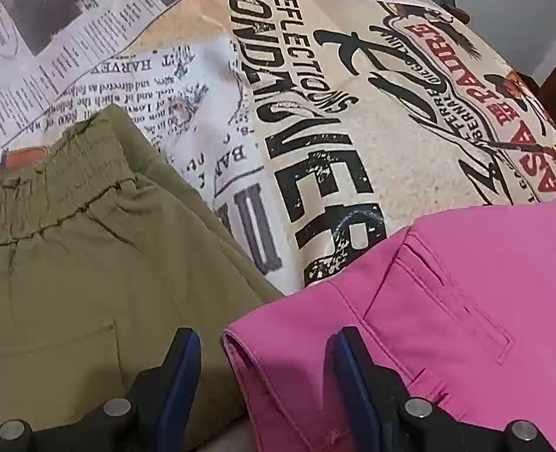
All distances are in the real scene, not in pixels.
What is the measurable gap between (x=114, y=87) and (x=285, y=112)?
0.138 meters

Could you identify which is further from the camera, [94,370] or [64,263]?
[64,263]

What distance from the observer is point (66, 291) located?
0.522 ft

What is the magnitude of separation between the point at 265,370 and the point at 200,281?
6.2 cm

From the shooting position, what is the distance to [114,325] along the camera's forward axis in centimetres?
15.3

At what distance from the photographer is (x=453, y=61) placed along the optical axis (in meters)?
0.318

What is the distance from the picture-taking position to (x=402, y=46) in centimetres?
31.6

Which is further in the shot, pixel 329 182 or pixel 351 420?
pixel 329 182

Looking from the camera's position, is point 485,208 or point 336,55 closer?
point 485,208

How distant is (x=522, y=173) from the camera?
0.874ft

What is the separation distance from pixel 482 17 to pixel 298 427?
6.211 ft

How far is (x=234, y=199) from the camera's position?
0.587 feet

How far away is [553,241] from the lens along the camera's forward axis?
7.60 inches

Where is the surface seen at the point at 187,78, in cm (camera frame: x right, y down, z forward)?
(-6.7, -11.1, 25.4)

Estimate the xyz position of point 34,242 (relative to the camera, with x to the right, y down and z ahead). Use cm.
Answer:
(-13.2, 0.7, 16.9)

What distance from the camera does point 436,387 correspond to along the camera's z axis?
0.110m

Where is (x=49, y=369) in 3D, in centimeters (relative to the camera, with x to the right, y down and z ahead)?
(-10.7, 6.5, 13.8)

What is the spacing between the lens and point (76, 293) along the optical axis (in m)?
0.160

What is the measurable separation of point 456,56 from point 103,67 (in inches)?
13.10

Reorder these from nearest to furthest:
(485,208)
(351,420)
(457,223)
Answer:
1. (351,420)
2. (457,223)
3. (485,208)

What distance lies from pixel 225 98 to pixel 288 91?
42 mm

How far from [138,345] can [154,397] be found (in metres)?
0.080

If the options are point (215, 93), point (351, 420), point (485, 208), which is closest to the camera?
point (351, 420)
